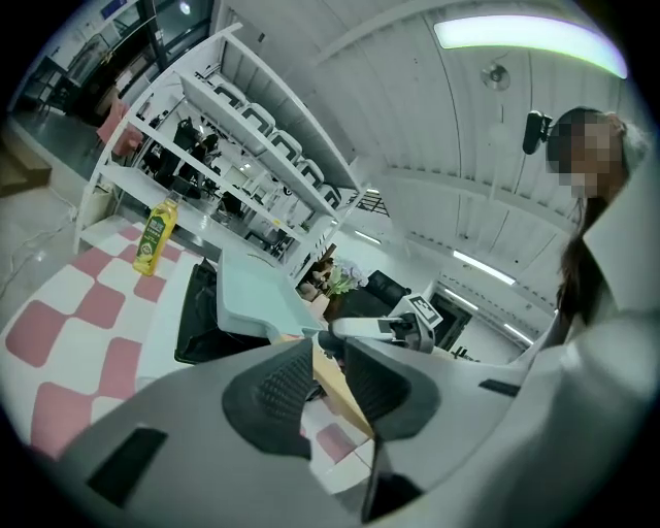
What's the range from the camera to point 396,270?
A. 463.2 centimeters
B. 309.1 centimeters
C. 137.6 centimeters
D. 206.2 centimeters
A
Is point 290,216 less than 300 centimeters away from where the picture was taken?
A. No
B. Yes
A
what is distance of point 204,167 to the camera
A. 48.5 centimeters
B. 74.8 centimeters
B
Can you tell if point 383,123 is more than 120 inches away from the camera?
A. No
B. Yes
A
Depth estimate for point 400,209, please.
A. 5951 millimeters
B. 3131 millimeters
B
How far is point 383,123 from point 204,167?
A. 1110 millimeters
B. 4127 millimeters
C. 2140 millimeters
C
